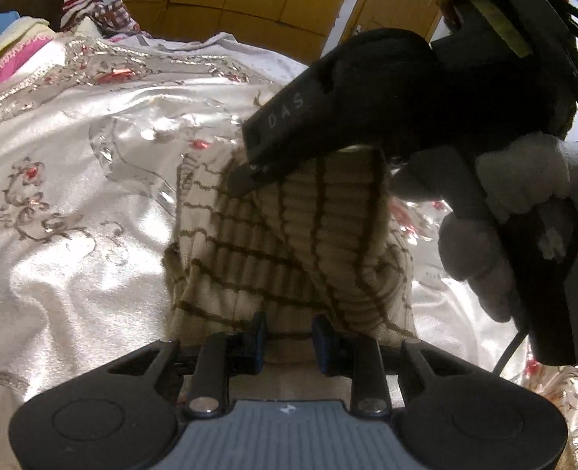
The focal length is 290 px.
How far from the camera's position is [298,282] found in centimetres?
15.3

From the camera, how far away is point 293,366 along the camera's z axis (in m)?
0.152

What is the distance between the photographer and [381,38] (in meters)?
0.068

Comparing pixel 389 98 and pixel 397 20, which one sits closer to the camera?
pixel 389 98

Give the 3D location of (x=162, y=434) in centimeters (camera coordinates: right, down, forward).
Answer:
(-2.7, 4.1, 4.5)

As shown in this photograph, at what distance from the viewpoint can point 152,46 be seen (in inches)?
29.49

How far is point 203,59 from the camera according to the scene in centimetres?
63.3

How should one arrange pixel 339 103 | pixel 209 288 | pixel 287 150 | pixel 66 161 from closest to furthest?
pixel 339 103 → pixel 287 150 → pixel 209 288 → pixel 66 161

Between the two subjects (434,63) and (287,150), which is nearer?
(434,63)

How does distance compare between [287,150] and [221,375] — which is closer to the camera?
[221,375]

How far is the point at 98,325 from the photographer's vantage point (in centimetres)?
13.4

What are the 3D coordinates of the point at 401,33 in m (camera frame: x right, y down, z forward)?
(0.034, -0.062, 0.066)

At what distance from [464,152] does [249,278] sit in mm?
118

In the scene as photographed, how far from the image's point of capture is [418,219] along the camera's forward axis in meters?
0.406

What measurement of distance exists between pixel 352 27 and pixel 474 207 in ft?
9.625

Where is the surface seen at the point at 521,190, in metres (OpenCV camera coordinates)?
(0.072, -0.015, 0.067)

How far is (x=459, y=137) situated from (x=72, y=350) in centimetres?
20.3

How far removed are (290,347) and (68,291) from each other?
0.460 feet

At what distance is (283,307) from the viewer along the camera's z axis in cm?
15.1

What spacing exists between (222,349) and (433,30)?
134.51 inches

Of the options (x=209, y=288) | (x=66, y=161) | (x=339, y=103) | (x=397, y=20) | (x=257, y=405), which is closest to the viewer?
(x=257, y=405)

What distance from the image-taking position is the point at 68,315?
12.5 centimetres

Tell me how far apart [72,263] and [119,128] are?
22.3 cm
